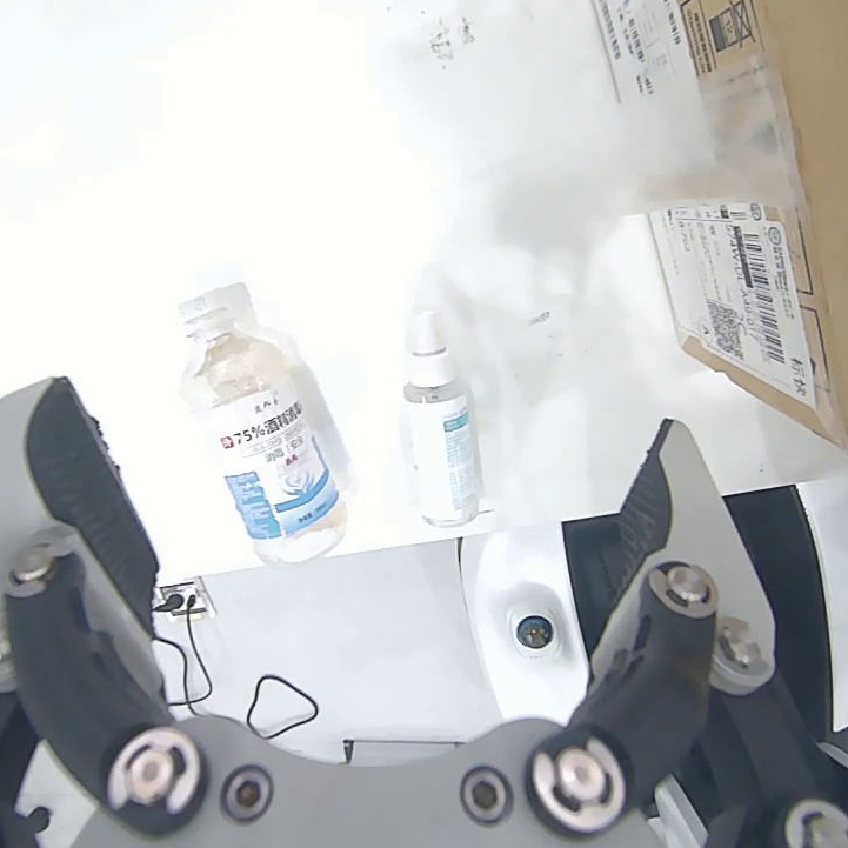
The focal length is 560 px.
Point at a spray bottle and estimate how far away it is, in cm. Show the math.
Location: (440, 449)
Opposite edges: (425, 311), (452, 525)
Size in pixels = sqrt((452 - 425)^2 + (525 - 311)^2) = 216 px
Physical size: about 13.7 cm
Depth = focal length * physical size / size in pixels = 560 * 13.7 / 216 = 35.5 cm
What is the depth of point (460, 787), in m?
0.058
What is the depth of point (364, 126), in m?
0.325
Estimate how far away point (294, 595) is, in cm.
119.7
